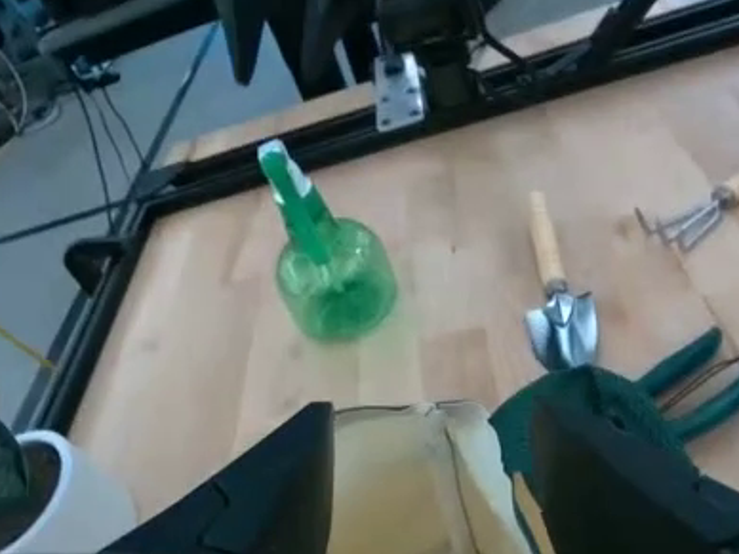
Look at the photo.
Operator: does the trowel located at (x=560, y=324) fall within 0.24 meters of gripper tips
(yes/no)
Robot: No.
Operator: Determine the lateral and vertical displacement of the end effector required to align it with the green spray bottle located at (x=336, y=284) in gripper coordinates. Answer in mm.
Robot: It's 35 millimeters left and 76 millimeters down.
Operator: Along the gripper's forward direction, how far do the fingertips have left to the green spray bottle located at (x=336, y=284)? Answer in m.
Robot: 0.325 meters from the fingertips.
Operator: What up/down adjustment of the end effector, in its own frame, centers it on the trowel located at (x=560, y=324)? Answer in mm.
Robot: Move 89 millimeters down.
